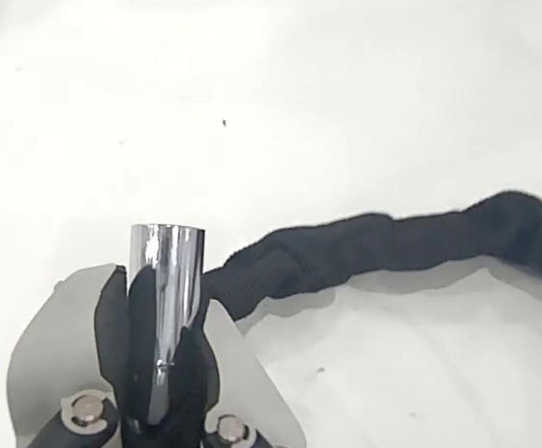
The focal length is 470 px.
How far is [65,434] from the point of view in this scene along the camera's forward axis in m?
0.07

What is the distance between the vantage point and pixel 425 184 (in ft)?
0.69

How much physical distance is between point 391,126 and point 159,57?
0.12 metres

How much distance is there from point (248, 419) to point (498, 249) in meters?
0.12

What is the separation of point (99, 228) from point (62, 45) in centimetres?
12.2

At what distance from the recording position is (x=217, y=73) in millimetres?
239

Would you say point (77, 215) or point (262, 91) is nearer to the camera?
point (77, 215)

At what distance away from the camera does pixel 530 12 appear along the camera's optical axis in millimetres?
293

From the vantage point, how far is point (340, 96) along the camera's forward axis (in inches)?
9.32

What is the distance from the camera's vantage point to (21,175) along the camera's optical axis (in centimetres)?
18.9

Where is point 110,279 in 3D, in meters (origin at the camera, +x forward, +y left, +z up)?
(0.108, 0.038, -0.013)

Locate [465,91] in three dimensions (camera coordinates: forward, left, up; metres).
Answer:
(0.248, -0.087, 0.059)

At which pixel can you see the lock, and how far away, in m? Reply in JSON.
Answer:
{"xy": [169, 267], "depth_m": 0.110}

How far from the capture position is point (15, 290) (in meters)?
0.16

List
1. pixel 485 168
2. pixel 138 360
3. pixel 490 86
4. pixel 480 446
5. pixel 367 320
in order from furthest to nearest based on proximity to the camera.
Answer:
pixel 490 86 > pixel 485 168 > pixel 367 320 > pixel 480 446 > pixel 138 360

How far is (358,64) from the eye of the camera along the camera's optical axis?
25.2 centimetres

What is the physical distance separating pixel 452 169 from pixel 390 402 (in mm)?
108

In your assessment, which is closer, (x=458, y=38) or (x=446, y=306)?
(x=446, y=306)
